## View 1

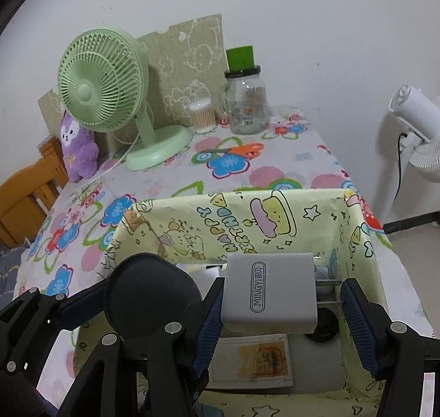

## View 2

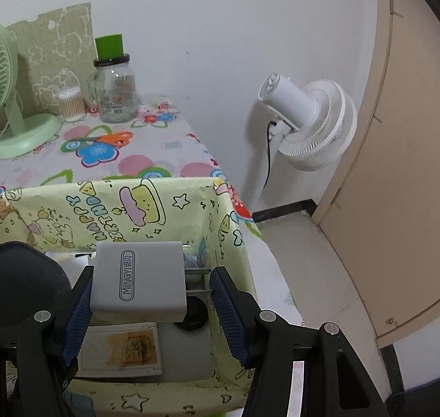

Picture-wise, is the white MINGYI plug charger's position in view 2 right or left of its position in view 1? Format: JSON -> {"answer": "left"}
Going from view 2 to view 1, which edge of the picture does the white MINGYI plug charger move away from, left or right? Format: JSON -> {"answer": "left"}
